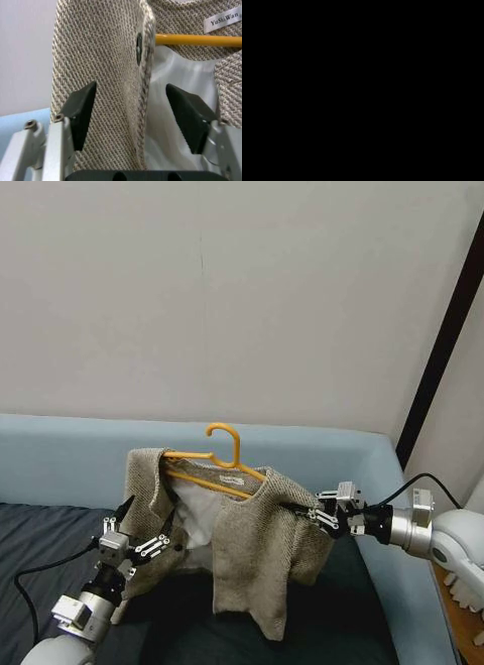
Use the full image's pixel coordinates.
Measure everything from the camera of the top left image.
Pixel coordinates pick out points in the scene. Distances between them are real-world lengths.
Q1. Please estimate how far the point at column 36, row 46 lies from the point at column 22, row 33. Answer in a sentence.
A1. The distance separating the point at column 36, row 46 and the point at column 22, row 33 is roughly 6.7 centimeters.

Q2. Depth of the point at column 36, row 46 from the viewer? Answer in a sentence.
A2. The point at column 36, row 46 appears at a camera distance of 57.9 centimeters.

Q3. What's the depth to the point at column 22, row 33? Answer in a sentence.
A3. The point at column 22, row 33 sits 55.9 centimeters from the camera.

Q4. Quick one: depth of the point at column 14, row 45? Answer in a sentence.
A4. The z-distance from the camera to the point at column 14, row 45 is 55.9 centimeters.

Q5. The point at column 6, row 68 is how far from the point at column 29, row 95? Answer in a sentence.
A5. From the point at column 29, row 95 to the point at column 6, row 68 it is 12.9 centimeters.

